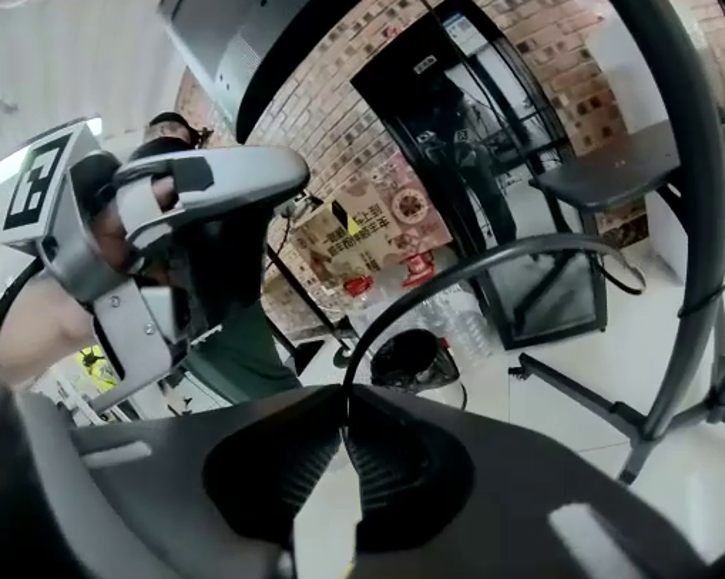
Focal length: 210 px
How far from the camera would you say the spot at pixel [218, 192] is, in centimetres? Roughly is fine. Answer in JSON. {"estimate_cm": 9}
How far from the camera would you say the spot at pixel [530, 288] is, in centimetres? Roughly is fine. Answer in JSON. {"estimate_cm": 55}
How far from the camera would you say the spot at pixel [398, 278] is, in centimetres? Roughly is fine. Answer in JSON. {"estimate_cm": 74}
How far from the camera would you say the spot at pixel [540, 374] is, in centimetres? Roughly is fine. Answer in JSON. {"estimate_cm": 48}
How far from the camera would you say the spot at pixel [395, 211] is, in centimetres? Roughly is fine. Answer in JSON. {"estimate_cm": 60}
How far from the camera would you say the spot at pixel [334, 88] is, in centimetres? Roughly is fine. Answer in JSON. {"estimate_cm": 72}
